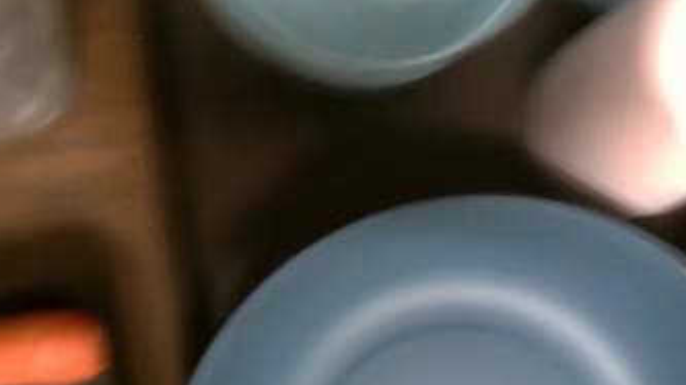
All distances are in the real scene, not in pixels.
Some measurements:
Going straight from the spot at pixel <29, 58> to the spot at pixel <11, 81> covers 14 millimetres.
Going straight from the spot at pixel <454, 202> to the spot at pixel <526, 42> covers 97 millimetres.
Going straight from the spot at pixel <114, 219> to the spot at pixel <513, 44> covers 175 millimetres.
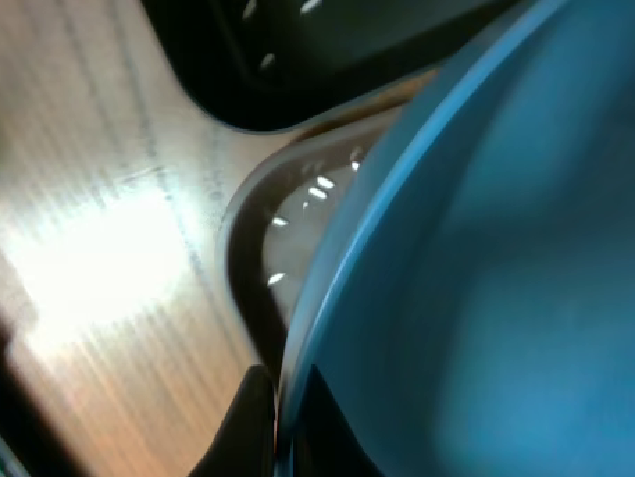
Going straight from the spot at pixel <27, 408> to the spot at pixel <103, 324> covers 69 millimetres.
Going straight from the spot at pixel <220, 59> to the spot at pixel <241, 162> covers 36 millimetres.
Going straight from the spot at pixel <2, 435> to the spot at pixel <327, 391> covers 198 millimetres.
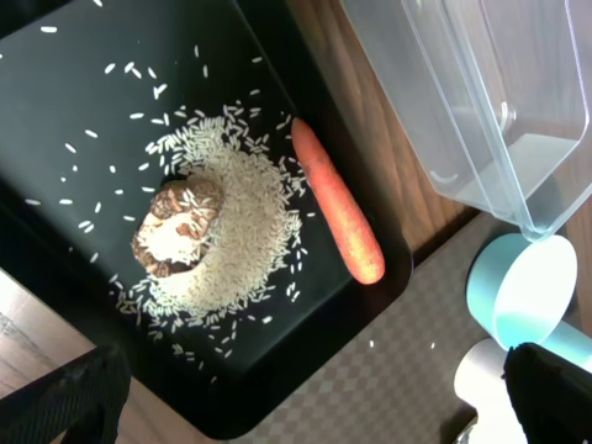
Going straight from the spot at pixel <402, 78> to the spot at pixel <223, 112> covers 119 millimetres.
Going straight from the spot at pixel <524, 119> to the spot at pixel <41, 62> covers 359 millimetres.
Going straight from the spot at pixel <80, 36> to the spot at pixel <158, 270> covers 131 millimetres.
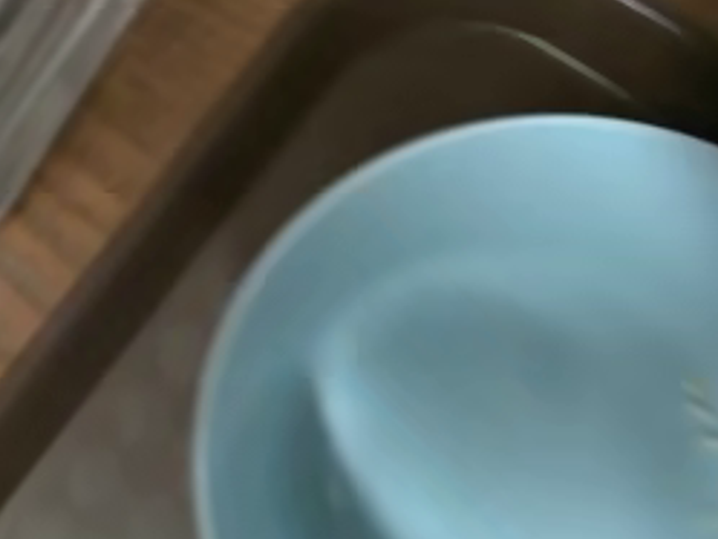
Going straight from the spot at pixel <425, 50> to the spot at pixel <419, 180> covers 62 millimetres.
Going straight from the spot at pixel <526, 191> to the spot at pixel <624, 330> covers 41 millimetres.
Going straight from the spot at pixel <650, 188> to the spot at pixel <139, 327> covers 107 millimetres.
